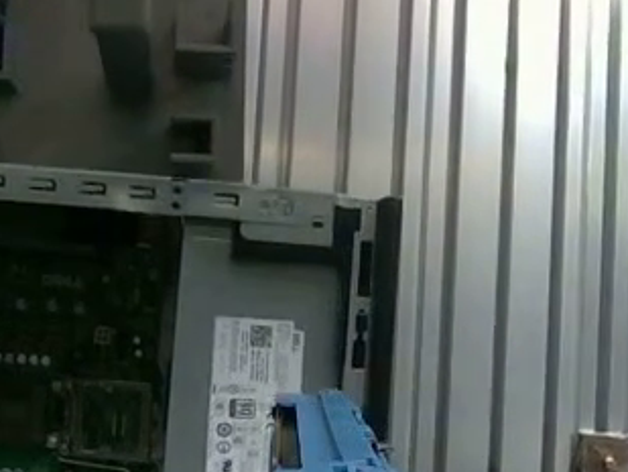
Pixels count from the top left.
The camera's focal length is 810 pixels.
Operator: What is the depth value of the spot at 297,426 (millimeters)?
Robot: It's about 184 millimeters away.
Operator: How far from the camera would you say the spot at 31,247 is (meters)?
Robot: It's about 0.497 meters away.
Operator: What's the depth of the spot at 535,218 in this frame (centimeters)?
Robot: Somewhere near 58.4 centimeters.
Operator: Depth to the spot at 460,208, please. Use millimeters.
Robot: 574 millimeters from the camera.
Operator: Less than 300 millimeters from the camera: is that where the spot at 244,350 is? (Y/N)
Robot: N
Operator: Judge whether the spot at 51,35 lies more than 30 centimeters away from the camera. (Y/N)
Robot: Y
